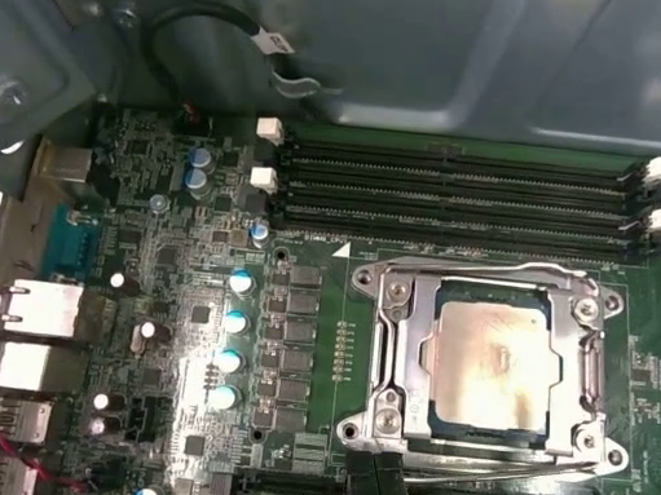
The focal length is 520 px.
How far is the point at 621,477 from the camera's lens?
172 millimetres

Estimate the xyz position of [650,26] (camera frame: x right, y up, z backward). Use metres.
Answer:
(0.091, 0.063, -0.147)

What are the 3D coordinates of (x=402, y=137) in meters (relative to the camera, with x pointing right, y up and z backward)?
(0.029, 0.044, -0.209)

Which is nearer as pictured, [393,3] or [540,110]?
[393,3]

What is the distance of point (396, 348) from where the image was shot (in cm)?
18.0

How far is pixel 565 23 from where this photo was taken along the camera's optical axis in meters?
0.149

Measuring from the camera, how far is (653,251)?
182 millimetres

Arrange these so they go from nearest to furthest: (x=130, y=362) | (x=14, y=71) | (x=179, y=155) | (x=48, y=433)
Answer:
1. (x=14, y=71)
2. (x=48, y=433)
3. (x=130, y=362)
4. (x=179, y=155)

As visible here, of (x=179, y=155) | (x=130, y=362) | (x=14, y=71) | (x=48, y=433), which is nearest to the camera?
(x=14, y=71)

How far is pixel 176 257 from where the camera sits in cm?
19.5

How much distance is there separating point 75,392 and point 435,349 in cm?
12.6

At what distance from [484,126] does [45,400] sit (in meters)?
0.187

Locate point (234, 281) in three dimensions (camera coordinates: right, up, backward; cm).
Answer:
(-3.4, -1.2, -18.4)

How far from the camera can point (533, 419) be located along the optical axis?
17.1cm

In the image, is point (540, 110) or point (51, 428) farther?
point (540, 110)

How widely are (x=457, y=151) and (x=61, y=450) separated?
0.181m

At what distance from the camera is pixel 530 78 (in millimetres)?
174

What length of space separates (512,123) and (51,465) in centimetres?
20.5

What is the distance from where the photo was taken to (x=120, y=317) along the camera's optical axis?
0.188 meters

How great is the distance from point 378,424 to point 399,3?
0.439ft

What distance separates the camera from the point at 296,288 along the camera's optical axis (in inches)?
7.47

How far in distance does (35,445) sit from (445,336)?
0.461ft

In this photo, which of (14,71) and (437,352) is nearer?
(14,71)
